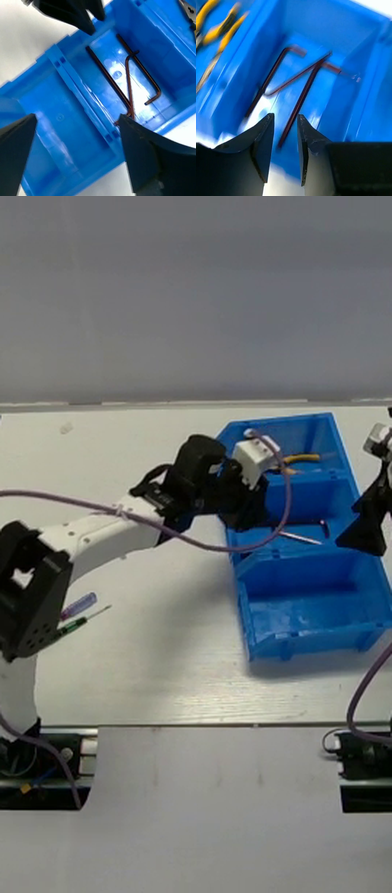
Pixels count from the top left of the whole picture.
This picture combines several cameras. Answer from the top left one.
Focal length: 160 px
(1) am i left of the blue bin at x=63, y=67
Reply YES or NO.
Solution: NO.
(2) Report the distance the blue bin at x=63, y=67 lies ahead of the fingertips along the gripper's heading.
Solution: 11.2 cm.
